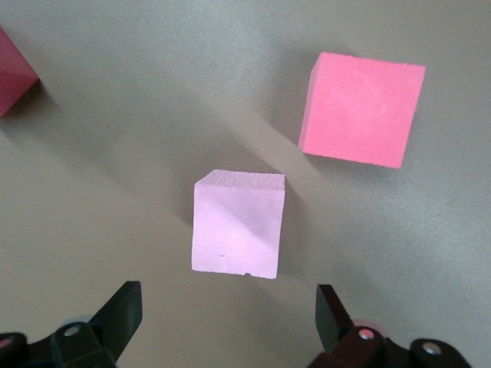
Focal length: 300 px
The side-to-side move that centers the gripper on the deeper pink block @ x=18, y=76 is 17.7 cm left.
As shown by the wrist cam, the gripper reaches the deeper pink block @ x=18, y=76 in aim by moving up.
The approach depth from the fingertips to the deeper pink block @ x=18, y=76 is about 8.8 cm.
